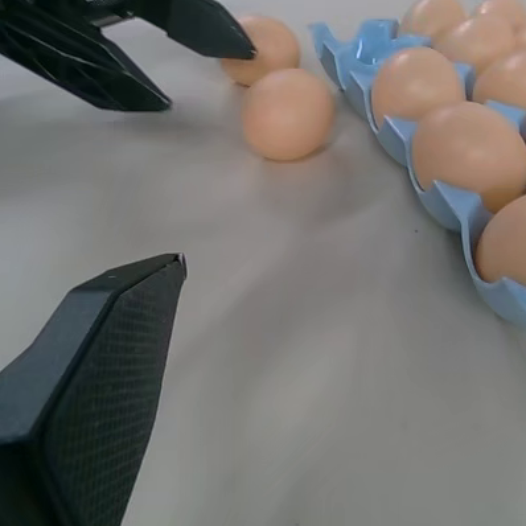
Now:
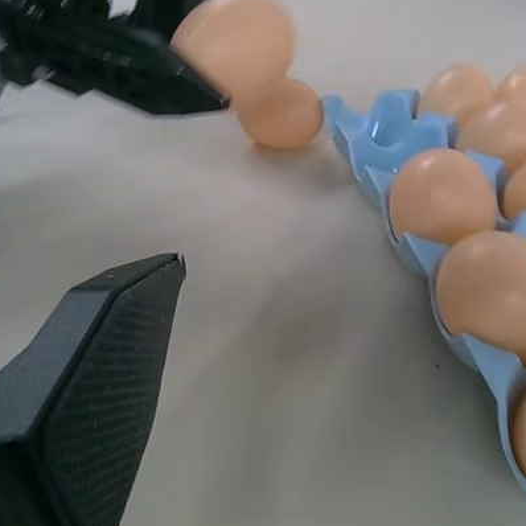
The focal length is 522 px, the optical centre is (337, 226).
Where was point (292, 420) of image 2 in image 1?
[293, 270]
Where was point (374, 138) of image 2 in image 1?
[359, 58]
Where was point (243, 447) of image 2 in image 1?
[253, 287]
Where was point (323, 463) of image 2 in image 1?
[320, 298]
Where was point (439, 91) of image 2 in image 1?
[416, 17]
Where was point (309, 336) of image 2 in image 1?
[305, 213]
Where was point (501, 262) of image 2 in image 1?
[467, 128]
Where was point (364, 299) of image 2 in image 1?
[352, 187]
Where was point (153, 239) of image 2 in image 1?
[162, 145]
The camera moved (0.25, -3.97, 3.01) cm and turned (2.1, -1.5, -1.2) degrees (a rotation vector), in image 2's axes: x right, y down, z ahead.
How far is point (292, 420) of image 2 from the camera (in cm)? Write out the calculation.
Match in image 1: (293, 270)
Lens distortion: small
With the camera's turn undone = (293, 270) rotated by (-2.1, 1.5, 1.2) degrees = (305, 288)
Parallax in y = 288 - 420 = -132 px
Pixels from centre = 288 - 226 = 62 px
Depth = (focal length * move down - pixels from centre * move ahead) / parallax = (522 * (-3.97) - 62 * 3.01) / (-132) = (-2072.34 - 186.62) / (-132) = -2258.96 / (-132) = 17.1 cm
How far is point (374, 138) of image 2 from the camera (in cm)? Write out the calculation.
Match in image 1: (359, 58)
Lens distortion: small
With the camera's turn undone = (359, 58) rotated by (-2.1, 1.5, 1.2) degrees = (376, 79)
Parallax in y = 79 - 138 = -59 px
Pixels from centre = 79 - 226 = -147 px
Depth = (focal length * move down - pixels from centre * move ahead) / parallax = (522 * (-3.97) - (-147) * 3.01) / (-59) = (-2072.34 - (-442.47)) / (-59) = -1629.87 / (-59) = 27.6 cm
